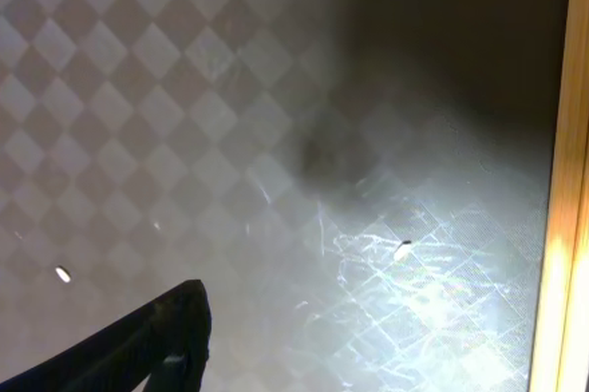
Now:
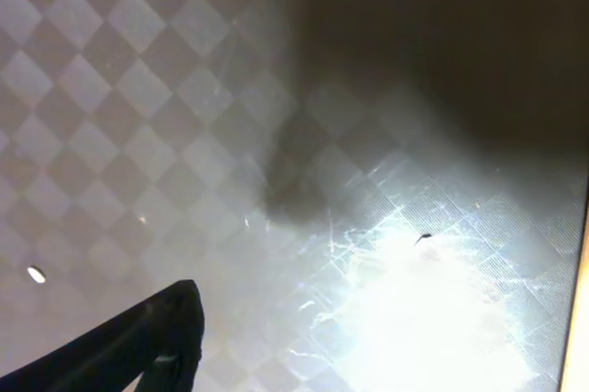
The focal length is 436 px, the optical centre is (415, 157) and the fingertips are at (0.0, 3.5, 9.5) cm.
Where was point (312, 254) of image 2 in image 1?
[305, 258]
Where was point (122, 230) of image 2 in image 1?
[138, 235]
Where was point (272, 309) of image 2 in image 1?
[270, 309]
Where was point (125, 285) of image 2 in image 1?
[138, 285]
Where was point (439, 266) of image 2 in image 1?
[419, 270]
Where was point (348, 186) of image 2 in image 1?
[337, 196]
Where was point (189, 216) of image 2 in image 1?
[197, 223]
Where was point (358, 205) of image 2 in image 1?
[345, 213]
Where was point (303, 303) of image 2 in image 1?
[297, 303]
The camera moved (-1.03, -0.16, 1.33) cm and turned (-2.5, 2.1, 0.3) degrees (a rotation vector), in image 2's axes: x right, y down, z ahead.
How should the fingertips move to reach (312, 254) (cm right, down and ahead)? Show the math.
Same point in image 1: (305, 258)
Lens distortion: small
Corrected for the turn = (305, 258) rotated by (2.5, -2.1, -0.3) degrees = (289, 240)
Shift in x = 289 − 312 = -23 px
Pixels from centre = 289 − 415 = -126 px
Depth = (focal length × move right − pixels from centre × move ahead) ÷ shift = (436 × (-1.03) − (-126) × 1.33) ÷ (-23) = (-449.08 − (-167.58)) ÷ (-23) = -281.5 ÷ (-23) = 12.2 cm
Right of the camera = (x − centre x) × depth ÷ focal length = (312 − 415) × 12.2 ÷ 436 = -2.9 cm
Down from the camera = (y − centre y) × depth ÷ focal length = (254 − 157) × 12.2 ÷ 436 = 2.7 cm
Offset = (right, down, depth) − fingertips = (-2.9, 2.7, 12.2) − (0.0, 3.5, 9.5) = (-2.9, -0.8, 2.7) cm
Would the fingertips close on that exact spot? no
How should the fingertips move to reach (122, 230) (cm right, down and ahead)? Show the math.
Same point in image 1: (138, 235)
Lens distortion: small
Corrected for the turn = (138, 235) rotated by (2.5, -2.1, -0.3) degrees = (117, 219)
Shift in y = 219 − 230 = -11 px
Pixels from centre = 219 − 157 = 62 px
Depth = (focal length × move down − pixels from centre × move ahead) ÷ shift = (436 × (-0.16) − 62 × 1.33) ÷ (-11) = (-69.76 − 82.46) ÷ (-11) = -152.22 ÷ (-11) = 13.8 cm
Right of the camera ≈ -9.4 cm
Down from the camera ≈ 2.4 cm
Offset = (right, down, depth) − fingertips = (-9.4, 2.4, 13.8) − (0.0, 3.5, 9.5) = (-9.4, -1.1, 4.3) cm
Would the fingertips close on that exact spot? no
